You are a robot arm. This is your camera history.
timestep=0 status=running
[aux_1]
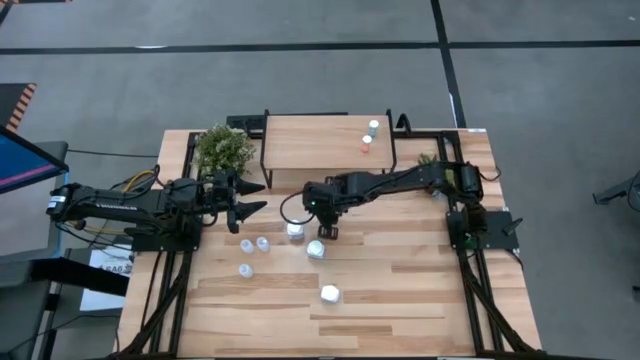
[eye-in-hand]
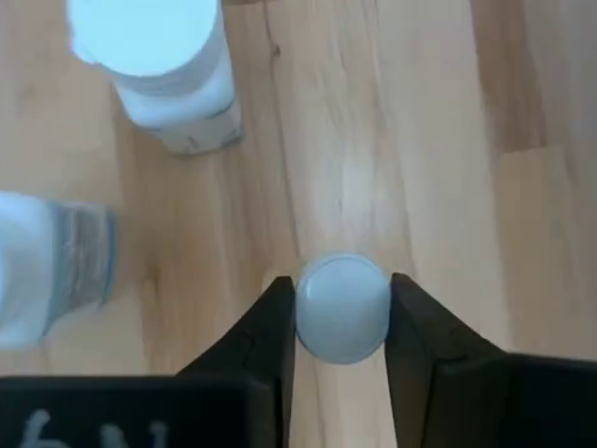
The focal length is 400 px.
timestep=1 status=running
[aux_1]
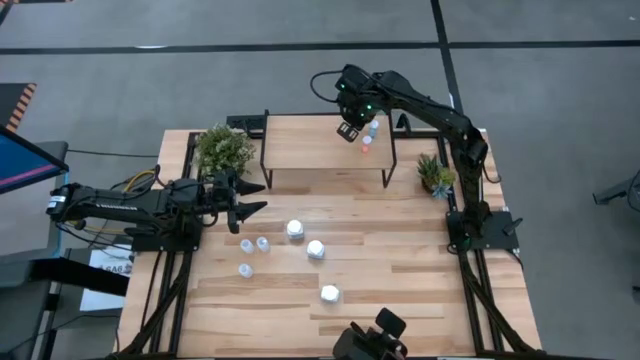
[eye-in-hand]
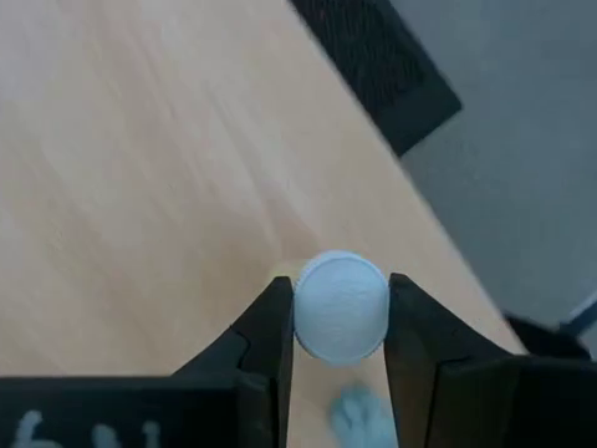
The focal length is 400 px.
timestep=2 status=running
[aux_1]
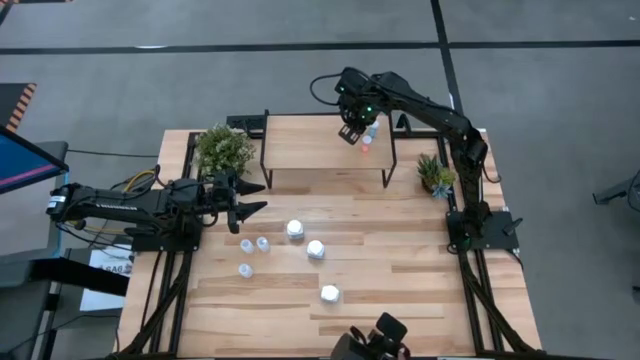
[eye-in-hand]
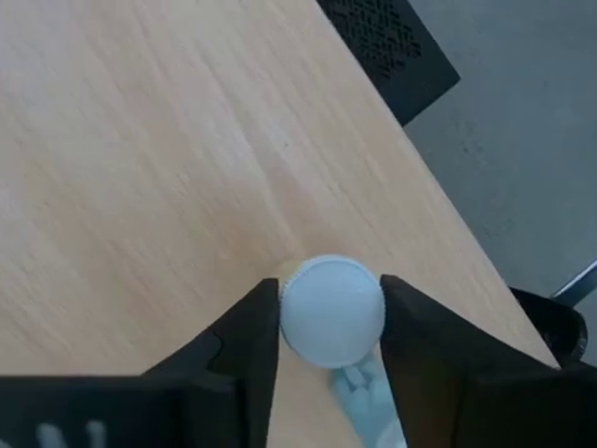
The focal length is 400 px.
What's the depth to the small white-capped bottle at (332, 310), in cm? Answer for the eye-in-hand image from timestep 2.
approx. 9.2 cm
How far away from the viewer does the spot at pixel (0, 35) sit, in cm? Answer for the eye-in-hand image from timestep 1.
approx. 15.8 cm
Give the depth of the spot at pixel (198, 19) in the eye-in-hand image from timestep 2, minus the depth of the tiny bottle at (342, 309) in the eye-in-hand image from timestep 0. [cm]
6.8 cm
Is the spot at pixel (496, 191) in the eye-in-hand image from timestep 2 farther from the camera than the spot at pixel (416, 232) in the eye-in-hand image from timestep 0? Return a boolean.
true
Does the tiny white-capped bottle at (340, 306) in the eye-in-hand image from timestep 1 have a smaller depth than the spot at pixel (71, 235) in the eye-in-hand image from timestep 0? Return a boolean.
true
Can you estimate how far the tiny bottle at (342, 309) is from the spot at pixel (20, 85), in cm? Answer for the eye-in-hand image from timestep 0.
approx. 18.7 cm
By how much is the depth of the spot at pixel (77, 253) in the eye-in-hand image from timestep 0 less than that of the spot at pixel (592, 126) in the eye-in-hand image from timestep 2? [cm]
95.8 cm
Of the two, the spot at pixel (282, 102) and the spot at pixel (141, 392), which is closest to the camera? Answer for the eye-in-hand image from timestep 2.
the spot at pixel (141, 392)
